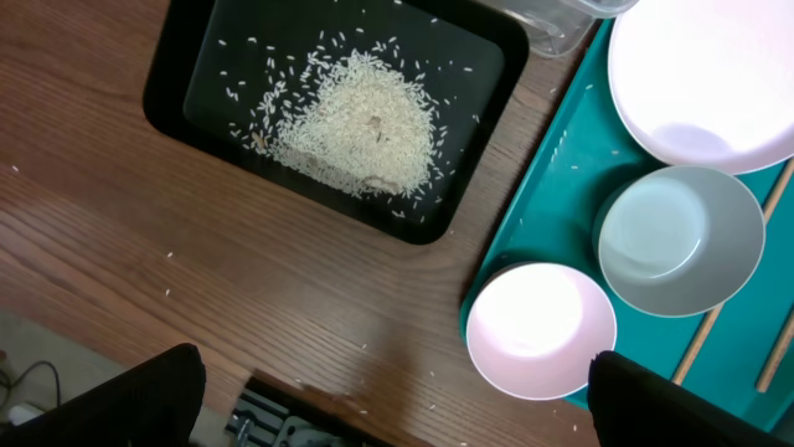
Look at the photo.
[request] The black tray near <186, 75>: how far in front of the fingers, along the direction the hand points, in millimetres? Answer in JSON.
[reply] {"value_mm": 297}
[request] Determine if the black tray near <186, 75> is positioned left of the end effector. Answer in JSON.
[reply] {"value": true}
